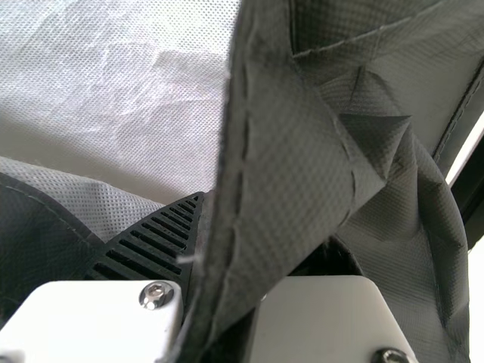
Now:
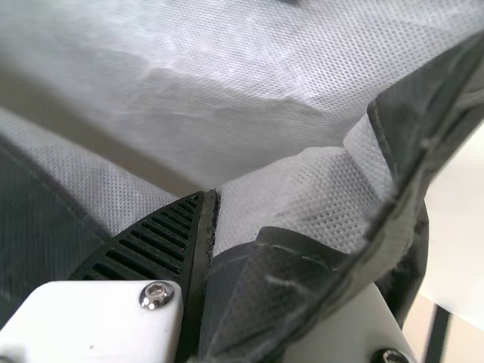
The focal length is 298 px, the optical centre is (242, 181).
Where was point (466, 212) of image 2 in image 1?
out of view
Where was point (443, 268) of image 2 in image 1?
out of view
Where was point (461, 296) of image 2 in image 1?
out of view
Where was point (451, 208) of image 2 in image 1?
out of view
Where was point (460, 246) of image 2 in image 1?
out of view
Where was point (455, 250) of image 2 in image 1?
out of view
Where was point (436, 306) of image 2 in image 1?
out of view
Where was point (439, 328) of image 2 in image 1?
out of view
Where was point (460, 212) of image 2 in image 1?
out of view
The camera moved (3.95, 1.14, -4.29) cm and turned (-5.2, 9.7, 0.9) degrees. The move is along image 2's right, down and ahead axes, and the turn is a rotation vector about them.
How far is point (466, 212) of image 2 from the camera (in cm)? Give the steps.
Same point in image 1: out of view, so can't triangulate
Estimated depth ~ 27.9 cm
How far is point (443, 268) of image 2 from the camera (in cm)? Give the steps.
Same point in image 1: out of view, so can't triangulate
Estimated depth ~ 33.6 cm
